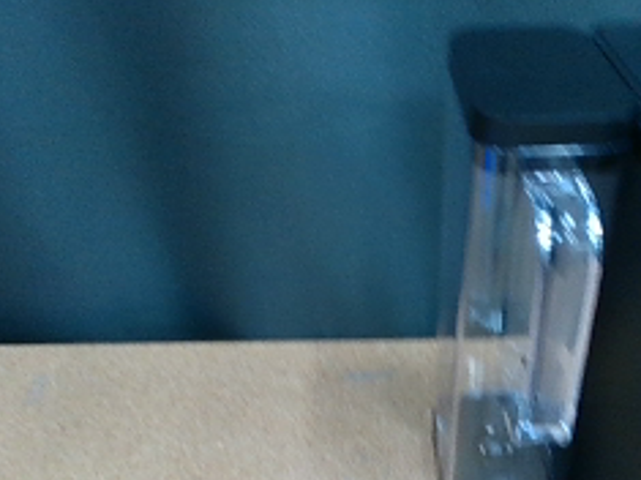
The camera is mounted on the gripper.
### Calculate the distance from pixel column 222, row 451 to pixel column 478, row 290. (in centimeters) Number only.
28.1

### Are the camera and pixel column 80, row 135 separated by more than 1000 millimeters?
Nope

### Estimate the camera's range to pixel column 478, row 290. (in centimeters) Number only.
43.1

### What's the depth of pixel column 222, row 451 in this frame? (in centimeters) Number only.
62.4

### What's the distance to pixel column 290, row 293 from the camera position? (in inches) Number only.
28.1

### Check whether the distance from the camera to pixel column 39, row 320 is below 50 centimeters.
Nope

